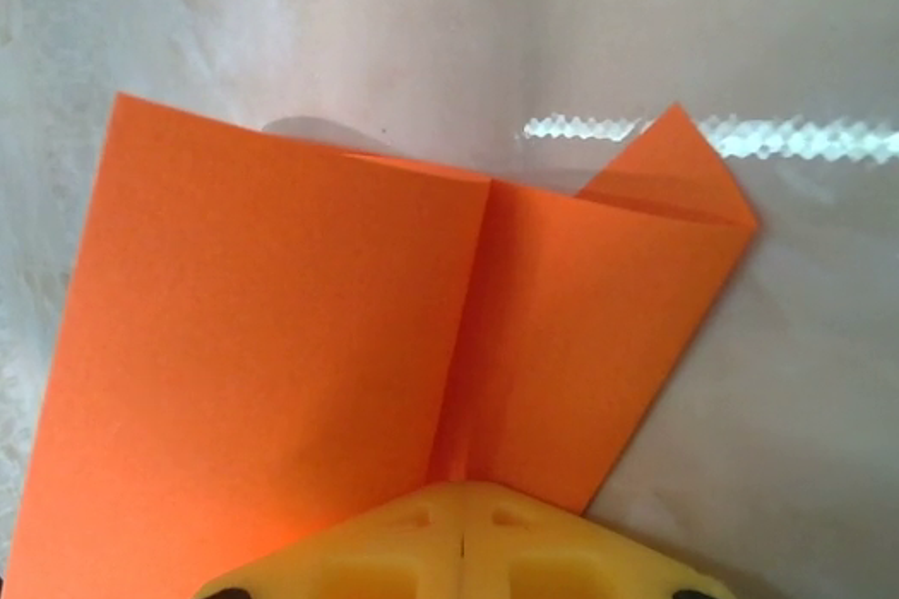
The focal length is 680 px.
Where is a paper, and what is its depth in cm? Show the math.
Pixel: (312, 331)
Edge pixels: (50, 381), (656, 392)
Size in pixels = sqrt((656 - 50)^2 + (392 - 381)^2) = 606 px
Physical size ≈ 6.8 cm
Depth = focal length * physical size / size in pixels = 680 * 6.8 / 606 = 7.6 cm
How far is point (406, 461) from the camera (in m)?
0.085
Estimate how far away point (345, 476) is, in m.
0.083
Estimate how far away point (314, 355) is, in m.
0.076
